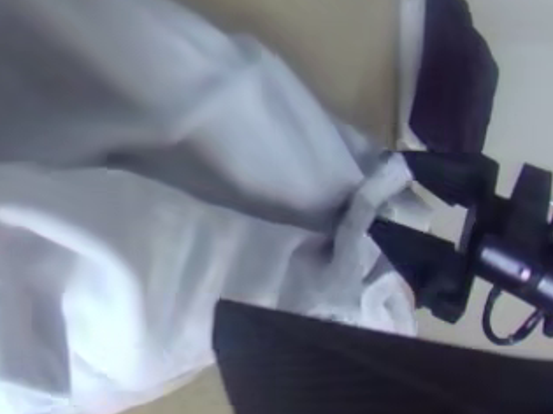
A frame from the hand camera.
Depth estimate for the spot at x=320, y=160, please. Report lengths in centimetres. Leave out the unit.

36.6

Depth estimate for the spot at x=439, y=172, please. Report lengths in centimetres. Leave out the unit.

51.6

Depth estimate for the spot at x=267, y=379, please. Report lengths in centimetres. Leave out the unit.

9.8

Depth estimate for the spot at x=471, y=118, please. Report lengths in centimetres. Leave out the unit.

75.7

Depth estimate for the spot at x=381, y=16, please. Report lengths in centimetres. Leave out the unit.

59.8

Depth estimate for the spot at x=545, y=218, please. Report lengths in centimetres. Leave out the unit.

42.1

